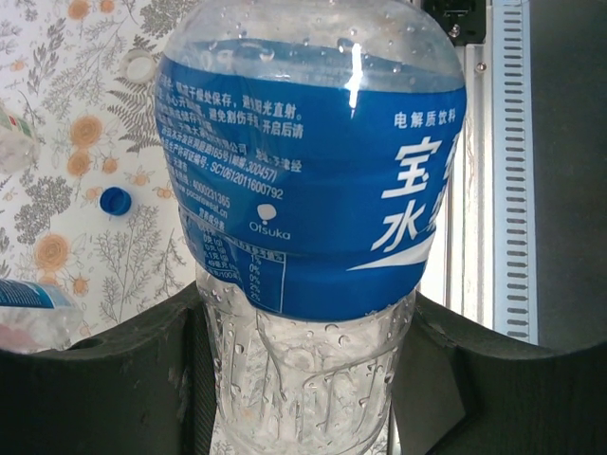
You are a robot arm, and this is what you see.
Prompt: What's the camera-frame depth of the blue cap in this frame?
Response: Depth: 41.1 cm.

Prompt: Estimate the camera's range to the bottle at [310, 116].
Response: It's about 5.6 cm away.

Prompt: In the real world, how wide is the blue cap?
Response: 3.4 cm wide.

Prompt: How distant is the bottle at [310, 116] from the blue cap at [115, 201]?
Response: Looks like 41.1 cm.

